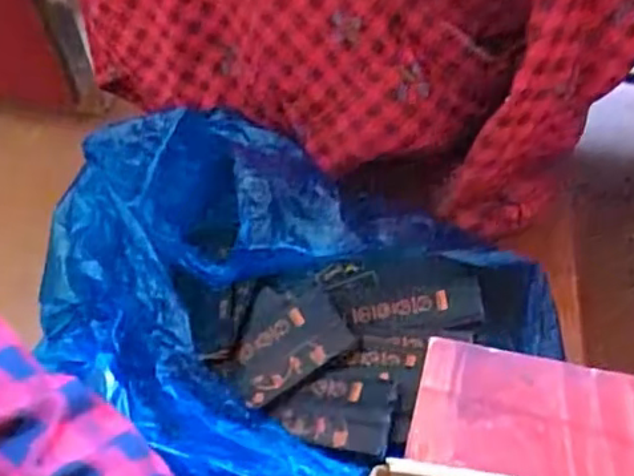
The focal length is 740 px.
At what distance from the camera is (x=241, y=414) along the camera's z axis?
1.681 ft

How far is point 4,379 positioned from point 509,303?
14.73 inches

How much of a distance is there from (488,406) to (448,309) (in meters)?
0.155

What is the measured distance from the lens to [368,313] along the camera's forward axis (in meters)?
0.570

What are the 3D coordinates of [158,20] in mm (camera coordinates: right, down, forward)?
(-142, -195, 670)

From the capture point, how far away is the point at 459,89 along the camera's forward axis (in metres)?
0.587

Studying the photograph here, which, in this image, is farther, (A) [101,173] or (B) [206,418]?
(A) [101,173]

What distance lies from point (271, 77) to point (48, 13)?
0.749 meters

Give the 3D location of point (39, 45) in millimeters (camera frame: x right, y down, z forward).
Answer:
(-478, -330, 1284)

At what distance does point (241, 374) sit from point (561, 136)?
33.2 cm

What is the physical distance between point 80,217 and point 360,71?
0.819 ft

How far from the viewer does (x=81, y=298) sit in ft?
1.842

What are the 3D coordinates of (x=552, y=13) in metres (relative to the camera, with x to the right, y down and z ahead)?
(0.161, -0.153, 0.509)

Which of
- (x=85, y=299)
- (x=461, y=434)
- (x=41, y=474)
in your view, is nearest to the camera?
(x=41, y=474)

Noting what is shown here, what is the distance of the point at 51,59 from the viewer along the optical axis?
1.296m

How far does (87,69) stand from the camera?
128.9cm

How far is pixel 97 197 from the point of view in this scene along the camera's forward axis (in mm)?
586

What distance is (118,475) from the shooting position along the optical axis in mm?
299

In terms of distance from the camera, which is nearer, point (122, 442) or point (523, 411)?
point (122, 442)

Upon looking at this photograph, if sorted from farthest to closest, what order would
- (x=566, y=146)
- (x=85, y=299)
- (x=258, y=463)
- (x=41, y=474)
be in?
1. (x=566, y=146)
2. (x=85, y=299)
3. (x=258, y=463)
4. (x=41, y=474)

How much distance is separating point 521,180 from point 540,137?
1.85 inches

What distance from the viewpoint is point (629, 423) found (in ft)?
1.340

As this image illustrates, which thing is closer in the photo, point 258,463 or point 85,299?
point 258,463
